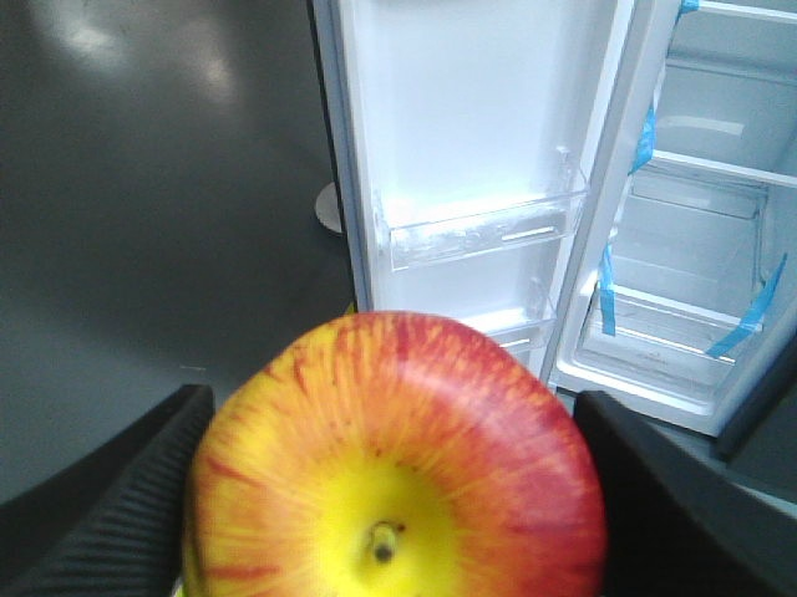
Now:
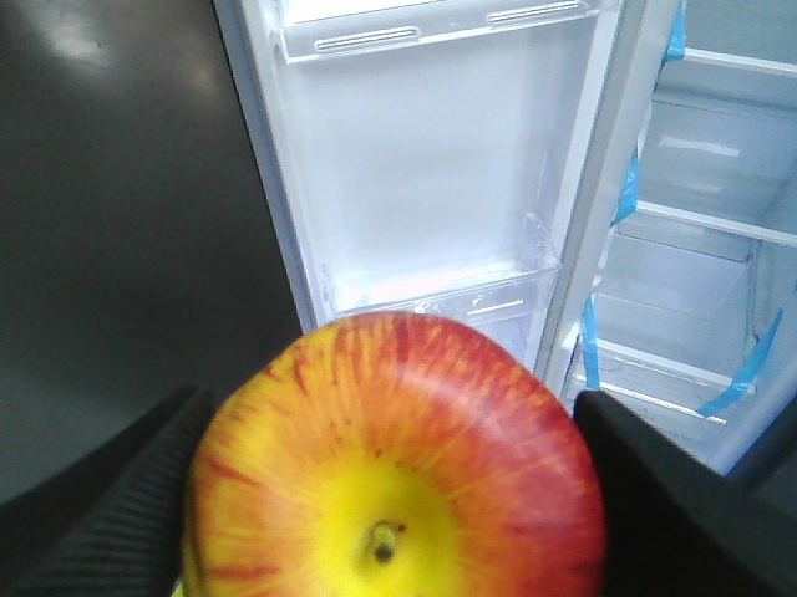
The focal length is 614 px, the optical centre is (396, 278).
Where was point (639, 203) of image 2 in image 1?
[655, 152]
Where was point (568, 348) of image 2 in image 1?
[586, 295]
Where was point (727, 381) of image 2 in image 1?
[736, 321]
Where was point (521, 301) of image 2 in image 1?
[551, 228]
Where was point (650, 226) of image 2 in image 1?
[662, 187]
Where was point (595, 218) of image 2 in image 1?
[617, 157]
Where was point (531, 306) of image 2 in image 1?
[560, 232]
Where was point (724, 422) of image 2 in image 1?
[732, 361]
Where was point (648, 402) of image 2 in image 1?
[661, 345]
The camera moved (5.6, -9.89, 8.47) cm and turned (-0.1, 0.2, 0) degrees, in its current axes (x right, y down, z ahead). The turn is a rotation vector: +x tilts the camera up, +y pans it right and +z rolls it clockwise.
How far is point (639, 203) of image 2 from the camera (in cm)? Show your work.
Same point in image 1: (655, 152)
Lens distortion: small
Without the rotation = (655, 152) rotated by (0.1, -0.2, 0) degrees = (653, 151)
Parallax in y = 151 − 203 = -52 px
Pixels from centre = 151 − 278 = -127 px
Depth = (focal length × move down − pixels from centre × move ahead) ÷ parallax = (614 × (-9.89) − (-127) × 8.47) ÷ (-52) = (-6072.46 − (-1075.69)) ÷ (-52) = -4996.77 ÷ (-52) = 96.1 cm
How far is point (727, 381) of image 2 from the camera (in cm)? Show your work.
Same point in image 1: (736, 321)
Lens distortion: small
Without the rotation = (736, 321) rotated by (0.1, -0.2, 0) degrees = (733, 320)
Parallax in y = 320 − 381 = -61 px
Pixels from centre = 320 − 278 = 42 px
Depth = (focal length × move down − pixels from centre × move ahead) ÷ parallax = (614 × (-9.89) − 42 × 8.47) ÷ (-61) = (-6072.46 − 355.74) ÷ (-61) = -6428.2 ÷ (-61) = 105.4 cm
